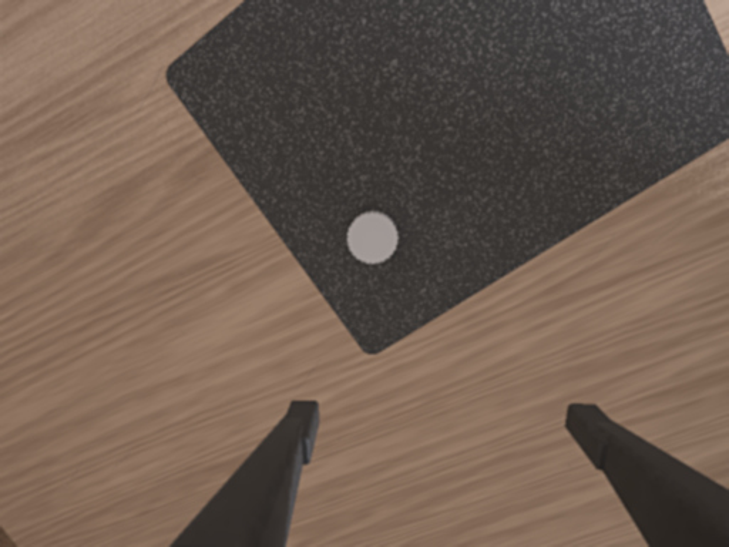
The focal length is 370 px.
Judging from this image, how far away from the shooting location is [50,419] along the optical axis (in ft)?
0.860

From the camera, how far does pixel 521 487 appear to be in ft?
0.847

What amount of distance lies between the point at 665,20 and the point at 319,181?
20.0 cm

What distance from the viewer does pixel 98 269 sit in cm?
23.5

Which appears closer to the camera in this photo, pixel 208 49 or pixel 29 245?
pixel 208 49

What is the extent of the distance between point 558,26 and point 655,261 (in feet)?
0.472

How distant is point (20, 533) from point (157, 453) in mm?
141

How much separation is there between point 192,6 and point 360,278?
17.5cm

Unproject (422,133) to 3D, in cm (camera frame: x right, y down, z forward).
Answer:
(3.3, -7.9, 20.8)

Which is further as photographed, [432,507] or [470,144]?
[432,507]

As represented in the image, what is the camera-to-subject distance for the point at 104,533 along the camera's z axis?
283mm

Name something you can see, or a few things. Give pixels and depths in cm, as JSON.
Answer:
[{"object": "cap", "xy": [372, 237], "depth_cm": 20.4}]

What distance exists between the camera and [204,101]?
0.210 m

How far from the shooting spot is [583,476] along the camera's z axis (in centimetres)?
25.4

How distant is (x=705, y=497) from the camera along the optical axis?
0.063 meters

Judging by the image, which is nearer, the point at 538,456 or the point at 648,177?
the point at 648,177

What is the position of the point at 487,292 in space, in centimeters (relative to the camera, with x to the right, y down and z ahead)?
(7.6, 1.2, 22.8)

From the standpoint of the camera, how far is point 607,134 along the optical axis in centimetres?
20.5
